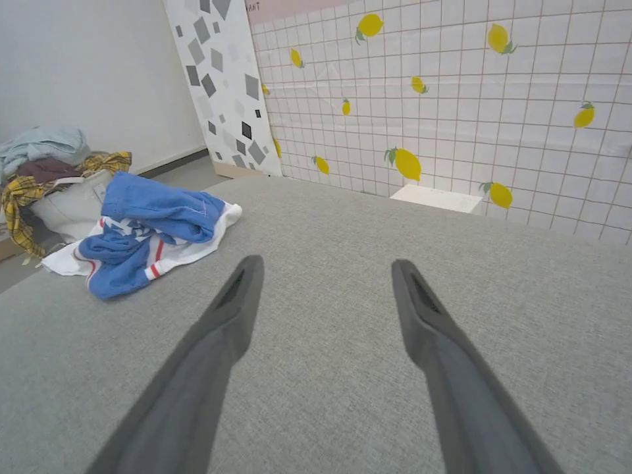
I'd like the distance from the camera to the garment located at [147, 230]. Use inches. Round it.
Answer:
14
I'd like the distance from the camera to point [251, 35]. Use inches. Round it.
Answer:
42
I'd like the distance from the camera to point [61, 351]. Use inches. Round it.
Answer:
11
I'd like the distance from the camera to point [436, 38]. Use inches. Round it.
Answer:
28
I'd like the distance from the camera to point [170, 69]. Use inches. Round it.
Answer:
68
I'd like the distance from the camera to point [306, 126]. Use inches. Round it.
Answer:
43
